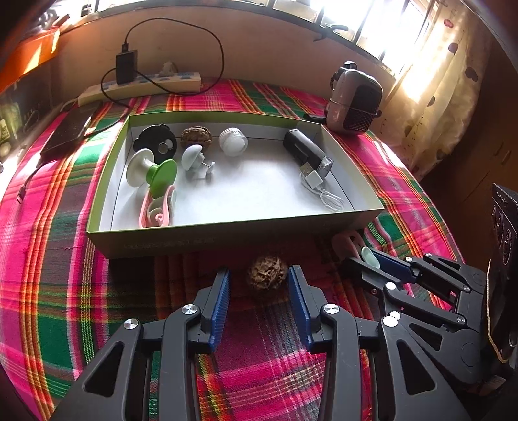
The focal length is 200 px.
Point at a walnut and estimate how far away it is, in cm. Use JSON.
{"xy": [267, 274], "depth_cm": 11.5}
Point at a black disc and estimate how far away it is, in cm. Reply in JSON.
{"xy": [157, 138], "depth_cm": 15.8}
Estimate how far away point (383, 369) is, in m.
0.044
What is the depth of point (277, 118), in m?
0.220
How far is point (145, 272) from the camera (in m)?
0.116
